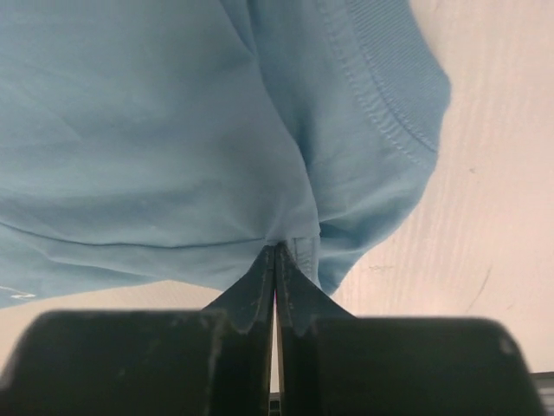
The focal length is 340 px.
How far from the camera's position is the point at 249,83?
4.68 inches

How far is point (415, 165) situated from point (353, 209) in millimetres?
32

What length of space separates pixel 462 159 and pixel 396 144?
0.041 meters

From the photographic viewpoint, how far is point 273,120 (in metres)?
0.126

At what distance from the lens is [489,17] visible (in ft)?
0.373

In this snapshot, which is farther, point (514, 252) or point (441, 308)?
point (441, 308)

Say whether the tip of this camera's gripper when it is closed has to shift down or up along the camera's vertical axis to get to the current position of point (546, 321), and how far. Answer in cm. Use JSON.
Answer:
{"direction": "down", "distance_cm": 6.2}

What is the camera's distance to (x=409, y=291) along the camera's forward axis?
0.214m

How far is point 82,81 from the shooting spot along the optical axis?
0.387 feet

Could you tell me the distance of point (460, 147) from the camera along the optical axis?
14.6cm

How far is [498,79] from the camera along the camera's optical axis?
0.127 m

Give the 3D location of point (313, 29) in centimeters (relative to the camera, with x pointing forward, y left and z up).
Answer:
(10.6, -1.2, 5.9)

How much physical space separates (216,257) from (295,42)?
0.346ft

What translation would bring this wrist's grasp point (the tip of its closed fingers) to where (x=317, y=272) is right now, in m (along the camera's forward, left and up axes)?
(0.018, -0.021, -0.011)

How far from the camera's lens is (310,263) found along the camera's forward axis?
0.526 ft

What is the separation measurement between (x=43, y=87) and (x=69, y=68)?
1.3cm

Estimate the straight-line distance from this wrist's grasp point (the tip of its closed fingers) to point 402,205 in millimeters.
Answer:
63

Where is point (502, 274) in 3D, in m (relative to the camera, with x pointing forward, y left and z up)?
(0.205, -0.139, -0.037)

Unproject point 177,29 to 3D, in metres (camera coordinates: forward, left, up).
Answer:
(0.107, 0.032, 0.059)

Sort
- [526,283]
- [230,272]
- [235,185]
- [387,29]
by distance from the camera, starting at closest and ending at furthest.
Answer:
[387,29] < [235,185] < [230,272] < [526,283]

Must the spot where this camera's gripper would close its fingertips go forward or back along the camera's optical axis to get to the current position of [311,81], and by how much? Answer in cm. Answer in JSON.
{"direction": "back", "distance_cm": 3.4}

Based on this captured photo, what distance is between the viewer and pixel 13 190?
14.5cm

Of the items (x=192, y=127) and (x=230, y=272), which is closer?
(x=192, y=127)

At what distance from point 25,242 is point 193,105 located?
113 mm

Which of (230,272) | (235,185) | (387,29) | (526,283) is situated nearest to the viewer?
(387,29)

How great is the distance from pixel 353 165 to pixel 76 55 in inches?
4.21
